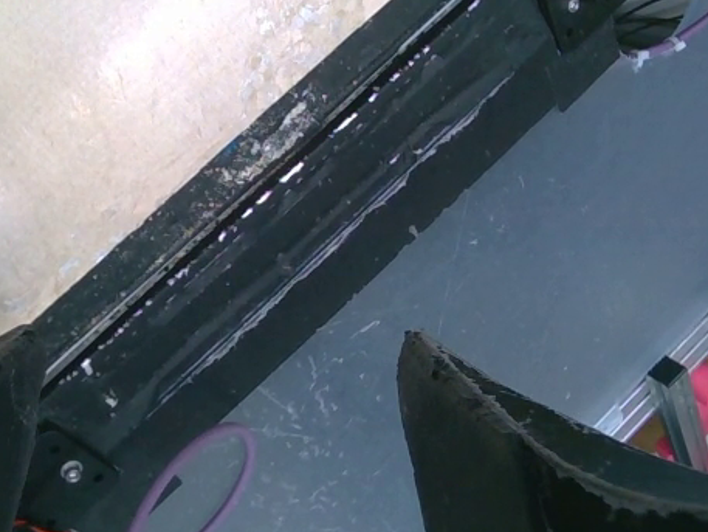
Operator: depth of the spot at column 530, row 407
Use centimeters. Spell it out.
Robot: eleven centimetres
Operator: The spot at column 443, row 228 is how far from the spot at column 491, row 208? Use centimeters. Spell it out.
Robot: five centimetres
Operator: Depth of the spot at column 656, row 290 from the viewer? Use centimeters. Spell it out.
Robot: seventy-one centimetres
Operator: Need the closer of the spot at column 439, row 42 and the spot at column 443, row 228 to the camera.
Robot: the spot at column 439, row 42
Operator: Can you measure the spot at column 439, row 42 to the spot at column 530, row 407? Use centimeters. Spell it out.
Robot: thirty-six centimetres
Operator: Determine whether the spot at column 491, row 208 or the spot at column 27, row 103 is closer to the camera.
Robot: the spot at column 27, row 103
